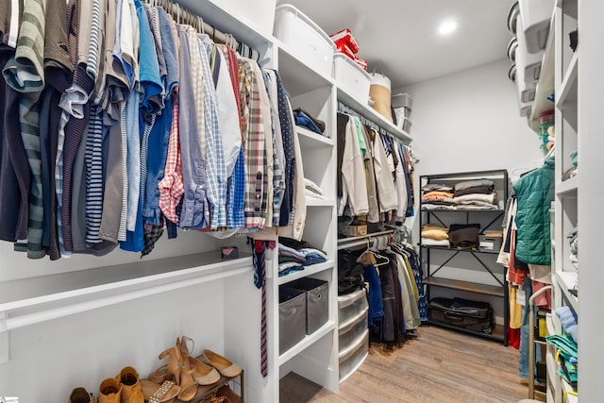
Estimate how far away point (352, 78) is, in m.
2.029
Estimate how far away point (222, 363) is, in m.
1.407
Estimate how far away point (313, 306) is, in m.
1.694
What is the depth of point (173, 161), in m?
0.841
